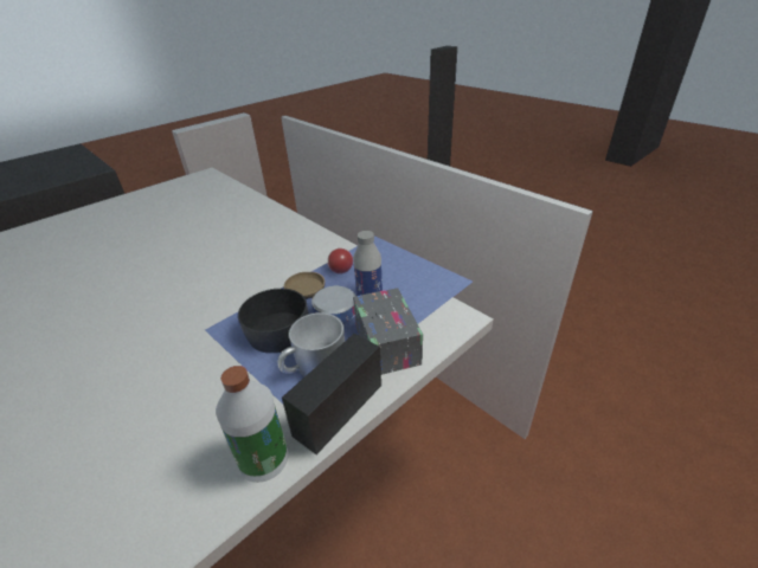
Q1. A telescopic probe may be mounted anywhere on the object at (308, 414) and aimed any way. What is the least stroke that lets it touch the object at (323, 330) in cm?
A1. 2.2

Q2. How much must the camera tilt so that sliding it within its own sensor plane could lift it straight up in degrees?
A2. 37

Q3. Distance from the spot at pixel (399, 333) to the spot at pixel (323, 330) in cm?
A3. 14.5

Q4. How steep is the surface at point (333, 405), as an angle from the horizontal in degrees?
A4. 90

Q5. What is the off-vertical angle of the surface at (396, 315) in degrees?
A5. 90

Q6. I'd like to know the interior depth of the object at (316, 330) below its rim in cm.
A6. 6.6

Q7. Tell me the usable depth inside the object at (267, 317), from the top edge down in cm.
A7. 5.5

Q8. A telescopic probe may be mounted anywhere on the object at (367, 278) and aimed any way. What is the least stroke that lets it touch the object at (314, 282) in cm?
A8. 7.5

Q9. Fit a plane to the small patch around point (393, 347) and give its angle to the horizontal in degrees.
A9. 89

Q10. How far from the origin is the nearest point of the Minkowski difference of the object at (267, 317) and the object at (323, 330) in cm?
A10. 1.4

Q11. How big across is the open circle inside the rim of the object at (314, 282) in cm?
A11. 8.0

